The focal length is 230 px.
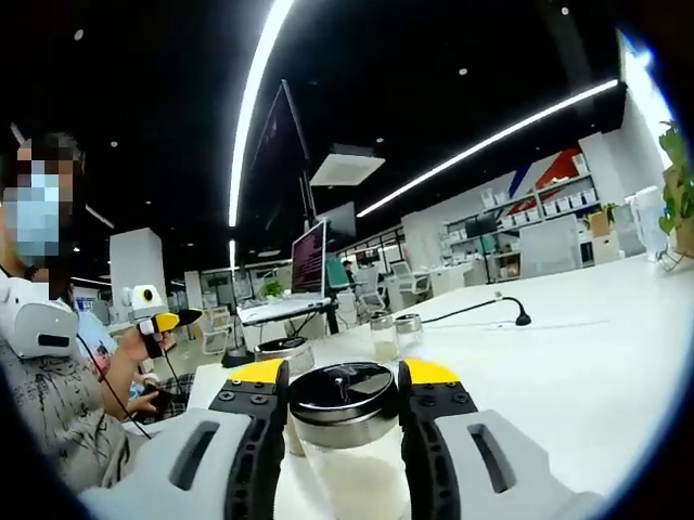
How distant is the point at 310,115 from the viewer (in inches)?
93.69

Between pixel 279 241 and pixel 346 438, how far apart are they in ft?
18.518

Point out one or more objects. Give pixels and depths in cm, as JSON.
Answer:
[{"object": "jar", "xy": [345, 433], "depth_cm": 7.0}]

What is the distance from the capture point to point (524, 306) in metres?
0.457

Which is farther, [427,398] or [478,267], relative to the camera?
[478,267]

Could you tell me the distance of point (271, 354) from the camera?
0.591ft

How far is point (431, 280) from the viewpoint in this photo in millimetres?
3445

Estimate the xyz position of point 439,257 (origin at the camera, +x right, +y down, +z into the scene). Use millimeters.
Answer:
(2228, -35, 5066)

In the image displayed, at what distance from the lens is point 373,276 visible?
3.035 meters

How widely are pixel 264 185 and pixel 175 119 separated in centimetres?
214.6

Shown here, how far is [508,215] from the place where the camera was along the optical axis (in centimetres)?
405.0

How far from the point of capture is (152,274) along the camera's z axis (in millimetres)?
3449

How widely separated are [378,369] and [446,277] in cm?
349.8

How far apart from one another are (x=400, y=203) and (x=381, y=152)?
1962 mm

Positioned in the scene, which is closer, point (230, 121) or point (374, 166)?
point (230, 121)

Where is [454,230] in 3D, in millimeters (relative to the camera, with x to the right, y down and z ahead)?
(2595, -676, 4939)

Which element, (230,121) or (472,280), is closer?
(230,121)

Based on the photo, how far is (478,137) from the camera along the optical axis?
3.081 meters
